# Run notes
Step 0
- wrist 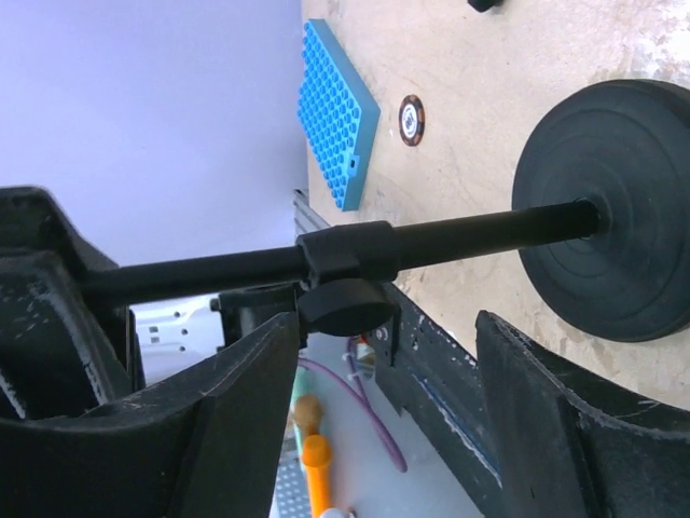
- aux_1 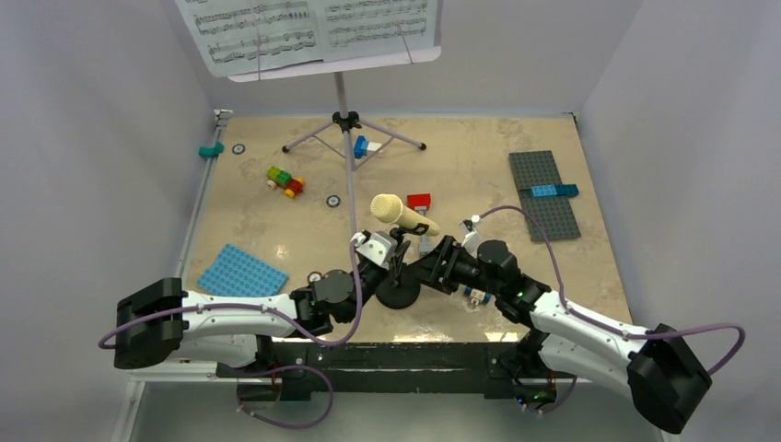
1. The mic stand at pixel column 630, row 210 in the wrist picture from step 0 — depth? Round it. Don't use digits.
eighteen centimetres
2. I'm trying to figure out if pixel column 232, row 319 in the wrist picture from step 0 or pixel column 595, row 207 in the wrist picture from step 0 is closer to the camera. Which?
pixel column 595, row 207 in the wrist picture from step 0
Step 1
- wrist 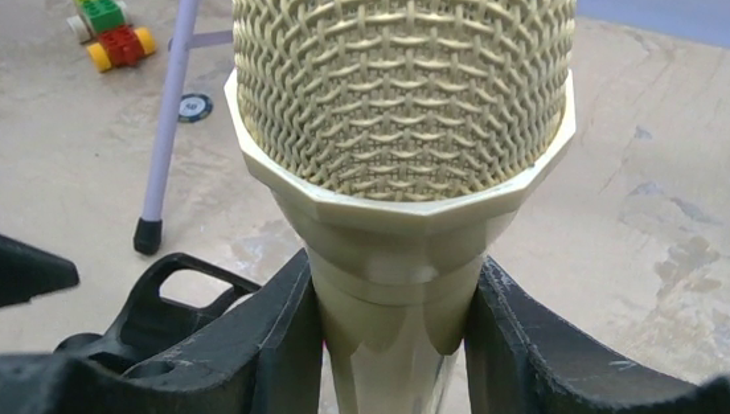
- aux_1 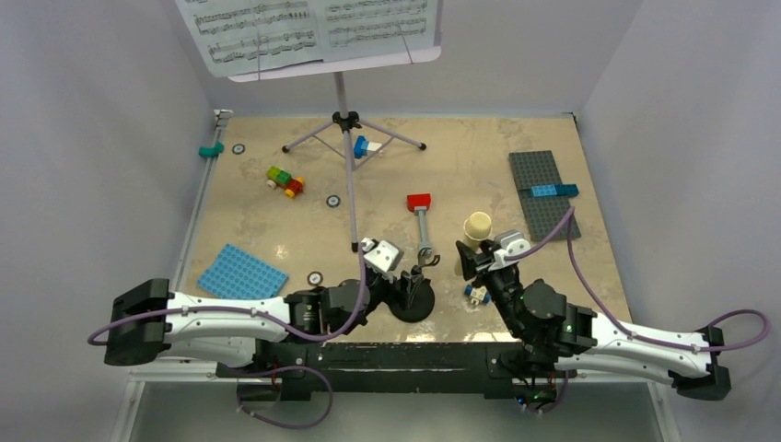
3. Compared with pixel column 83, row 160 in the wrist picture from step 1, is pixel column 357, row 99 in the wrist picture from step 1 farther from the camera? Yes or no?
no
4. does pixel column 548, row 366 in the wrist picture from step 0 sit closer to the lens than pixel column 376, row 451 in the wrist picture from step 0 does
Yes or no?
yes
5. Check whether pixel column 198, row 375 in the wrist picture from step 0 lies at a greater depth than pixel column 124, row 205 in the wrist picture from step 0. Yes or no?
no
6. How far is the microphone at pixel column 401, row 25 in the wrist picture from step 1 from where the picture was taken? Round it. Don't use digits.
six centimetres
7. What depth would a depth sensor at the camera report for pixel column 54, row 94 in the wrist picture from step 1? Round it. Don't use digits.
fifty-eight centimetres
